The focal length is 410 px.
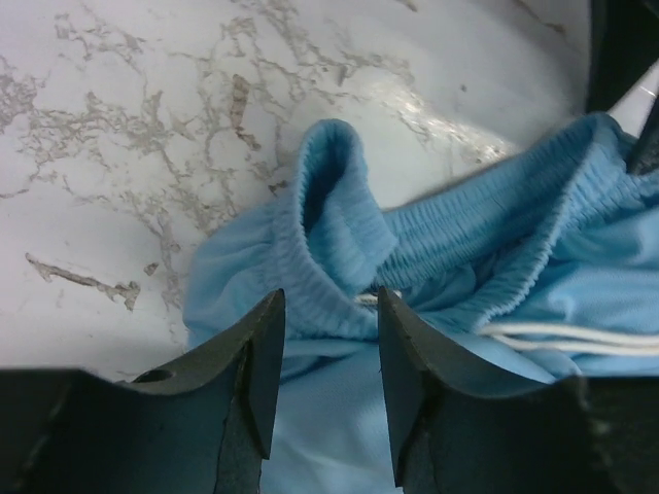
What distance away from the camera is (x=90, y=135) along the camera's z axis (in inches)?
8.30

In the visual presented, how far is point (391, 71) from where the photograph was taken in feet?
0.725

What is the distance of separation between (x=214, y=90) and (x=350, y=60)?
2.94 inches

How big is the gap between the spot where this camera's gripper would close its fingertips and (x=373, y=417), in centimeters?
5.9

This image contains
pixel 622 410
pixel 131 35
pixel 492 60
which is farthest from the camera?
pixel 492 60

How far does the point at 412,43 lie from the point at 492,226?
112mm

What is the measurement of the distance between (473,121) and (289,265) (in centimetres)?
13.8

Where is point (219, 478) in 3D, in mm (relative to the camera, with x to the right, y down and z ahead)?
(-20, 40, 70)

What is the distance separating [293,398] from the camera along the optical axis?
0.607ft

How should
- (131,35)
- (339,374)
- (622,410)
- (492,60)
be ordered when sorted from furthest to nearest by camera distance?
(492,60) → (131,35) → (339,374) → (622,410)

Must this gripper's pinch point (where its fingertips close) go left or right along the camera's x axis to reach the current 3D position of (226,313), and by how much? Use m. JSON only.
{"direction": "left", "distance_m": 0.052}

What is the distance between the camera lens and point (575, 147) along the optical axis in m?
0.226

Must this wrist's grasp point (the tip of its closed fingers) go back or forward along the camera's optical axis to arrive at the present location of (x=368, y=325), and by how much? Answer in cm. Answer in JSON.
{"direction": "forward", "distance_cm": 3.1}

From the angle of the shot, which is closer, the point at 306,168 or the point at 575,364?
the point at 306,168

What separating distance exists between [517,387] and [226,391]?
0.048 meters

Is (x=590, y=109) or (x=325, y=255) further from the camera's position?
(x=590, y=109)

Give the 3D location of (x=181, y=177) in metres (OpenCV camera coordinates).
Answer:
(-0.084, -0.039, 0.221)

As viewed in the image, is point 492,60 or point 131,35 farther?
point 492,60

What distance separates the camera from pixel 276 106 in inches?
8.60

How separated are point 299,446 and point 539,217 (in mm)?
181

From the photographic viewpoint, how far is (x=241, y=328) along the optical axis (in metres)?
0.103

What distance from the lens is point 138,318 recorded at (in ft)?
0.773

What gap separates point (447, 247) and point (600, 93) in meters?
0.117

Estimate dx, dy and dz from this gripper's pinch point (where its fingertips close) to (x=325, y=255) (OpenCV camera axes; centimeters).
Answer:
(-0.3, -1.5, 3.5)

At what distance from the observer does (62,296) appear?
0.748 feet

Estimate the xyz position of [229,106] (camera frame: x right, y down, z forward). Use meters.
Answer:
(-0.057, -0.076, 0.216)

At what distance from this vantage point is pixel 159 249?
22.8 centimetres
